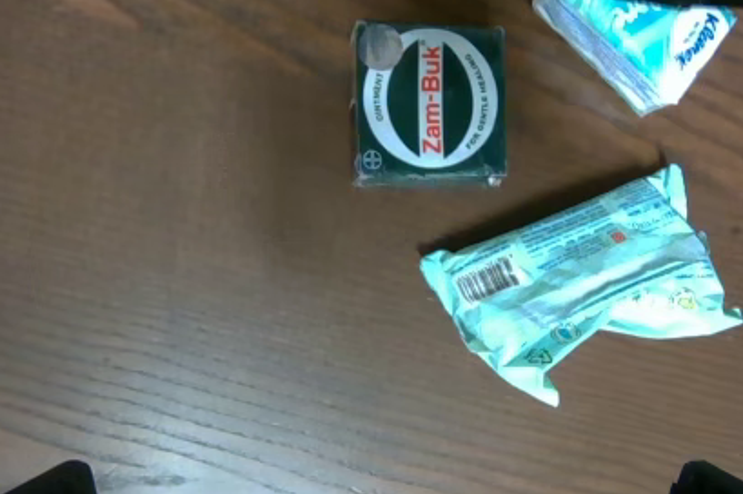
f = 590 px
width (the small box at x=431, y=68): 6.2 cm
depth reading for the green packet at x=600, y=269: 24.0 cm
